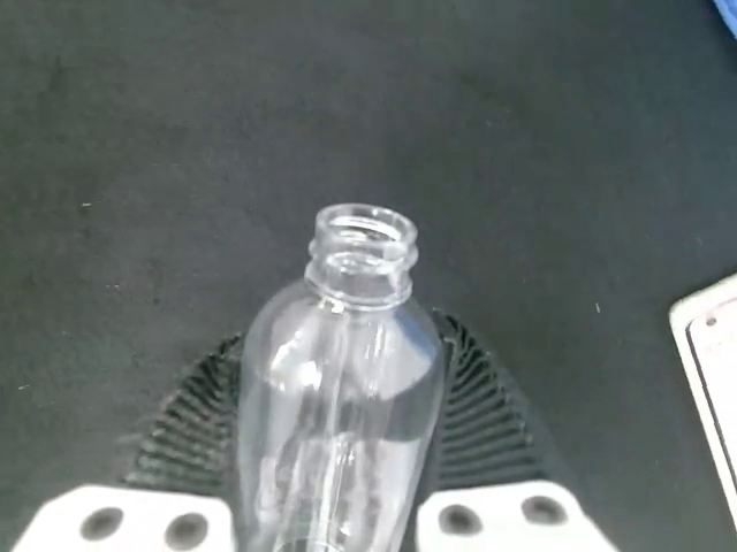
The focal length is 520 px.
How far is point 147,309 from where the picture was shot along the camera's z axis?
0.642 ft

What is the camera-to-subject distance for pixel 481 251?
0.203 m

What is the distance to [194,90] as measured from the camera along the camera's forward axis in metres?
0.187

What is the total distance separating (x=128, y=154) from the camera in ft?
0.617

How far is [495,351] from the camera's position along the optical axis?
0.687ft

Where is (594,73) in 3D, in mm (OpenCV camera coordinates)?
(87, -74, 197)

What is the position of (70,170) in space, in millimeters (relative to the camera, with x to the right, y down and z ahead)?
(-104, -36, 187)

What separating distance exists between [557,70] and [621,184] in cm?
5.0

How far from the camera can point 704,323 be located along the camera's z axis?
0.212 metres

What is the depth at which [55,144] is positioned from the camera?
0.186 metres

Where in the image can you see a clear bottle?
[347,391]

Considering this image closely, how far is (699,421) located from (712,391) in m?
0.014

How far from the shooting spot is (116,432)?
20.0cm

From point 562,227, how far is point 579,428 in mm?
84

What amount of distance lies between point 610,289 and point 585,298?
0.011 m
